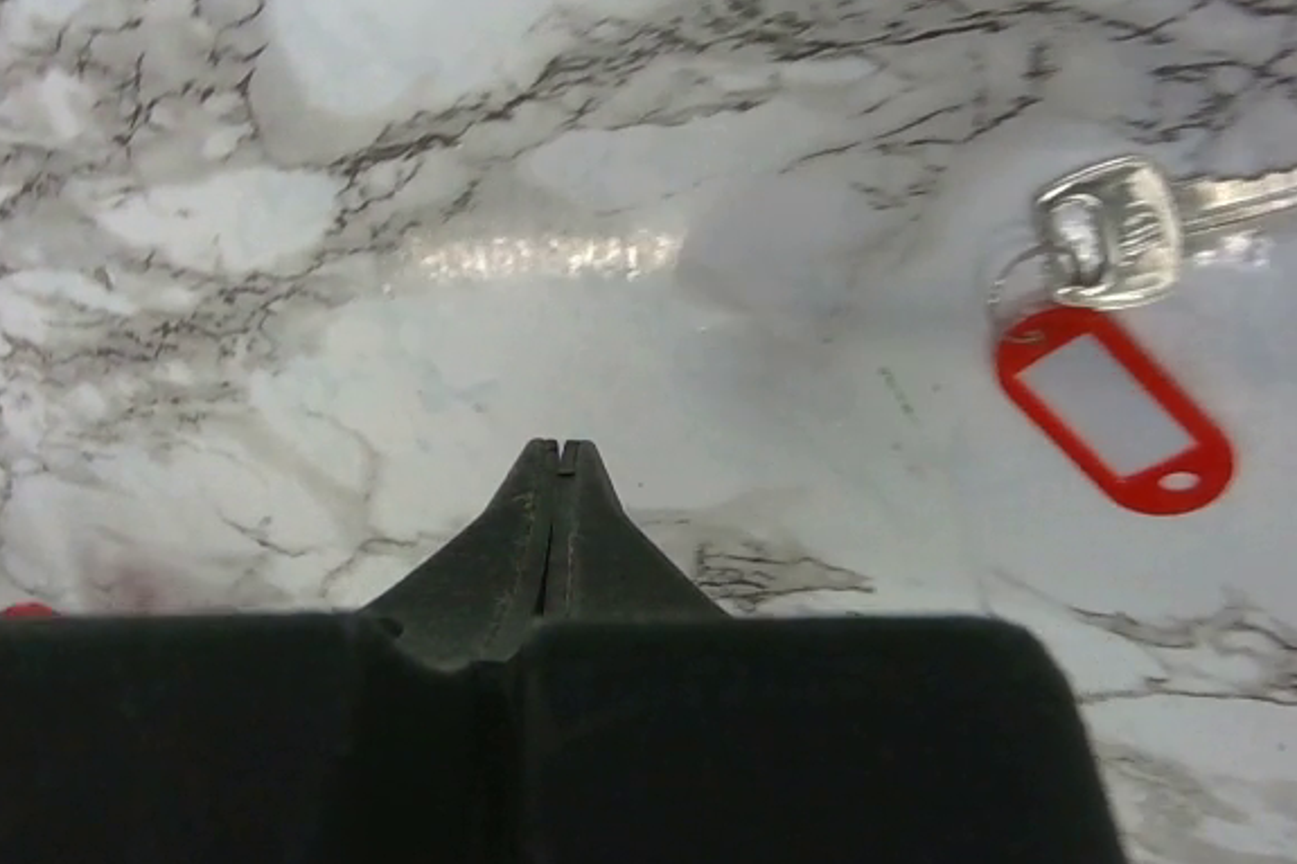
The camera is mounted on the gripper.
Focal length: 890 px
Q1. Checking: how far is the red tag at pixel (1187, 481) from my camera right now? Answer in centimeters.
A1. 15.8

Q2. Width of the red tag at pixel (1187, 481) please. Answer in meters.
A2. 0.022

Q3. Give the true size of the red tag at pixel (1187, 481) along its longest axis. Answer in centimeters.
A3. 4.7

